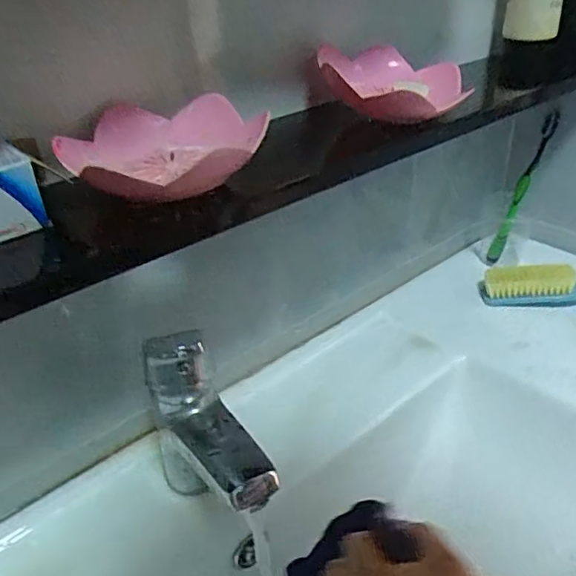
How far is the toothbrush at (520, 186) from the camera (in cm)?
66.2
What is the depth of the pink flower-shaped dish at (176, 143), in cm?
31.3
